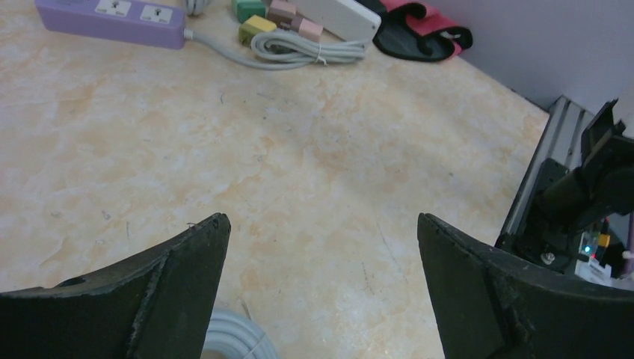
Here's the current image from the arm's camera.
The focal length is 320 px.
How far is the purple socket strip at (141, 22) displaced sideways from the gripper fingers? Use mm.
225 mm left, approximately.
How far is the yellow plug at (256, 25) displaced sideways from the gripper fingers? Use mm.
93 mm left, approximately.
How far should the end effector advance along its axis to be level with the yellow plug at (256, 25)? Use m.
I'd say 0.377 m.
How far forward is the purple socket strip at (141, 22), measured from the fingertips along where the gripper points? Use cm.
32.2 cm forward.
